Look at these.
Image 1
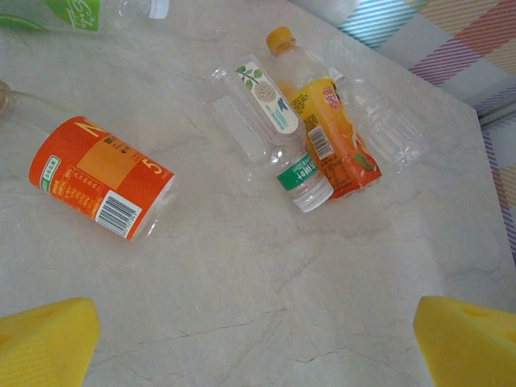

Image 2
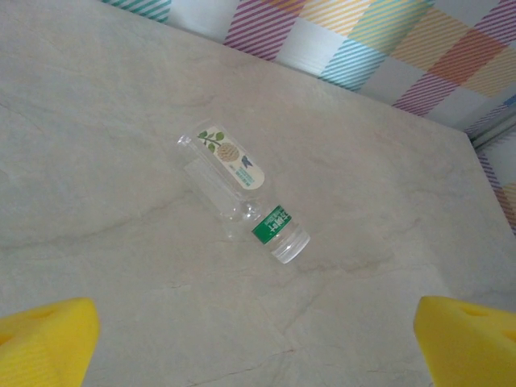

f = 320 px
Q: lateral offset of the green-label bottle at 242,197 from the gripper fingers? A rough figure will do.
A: 1 centimetre left to line up with the green-label bottle at 242,197.
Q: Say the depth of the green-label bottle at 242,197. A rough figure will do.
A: Depth: 29 centimetres.
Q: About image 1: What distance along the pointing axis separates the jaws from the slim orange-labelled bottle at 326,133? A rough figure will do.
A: Roughly 26 centimetres ahead of the tips.
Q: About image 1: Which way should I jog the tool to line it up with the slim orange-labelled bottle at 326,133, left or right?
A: Confirmed: right.
